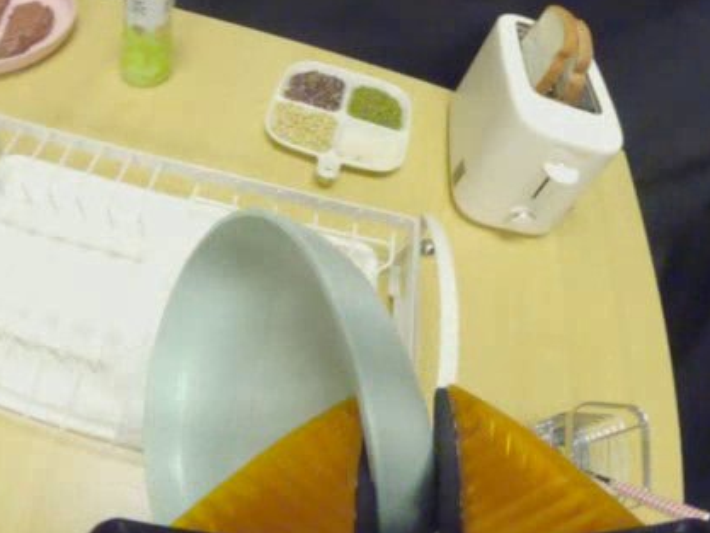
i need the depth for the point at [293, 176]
Estimated at 0.555 m.

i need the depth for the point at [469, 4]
Estimated at 0.676 m.

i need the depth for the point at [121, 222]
Estimated at 0.452 m.

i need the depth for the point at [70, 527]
Estimated at 0.300 m.

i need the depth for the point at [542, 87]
Estimated at 0.499 m.

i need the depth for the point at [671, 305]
Estimated at 0.975 m.

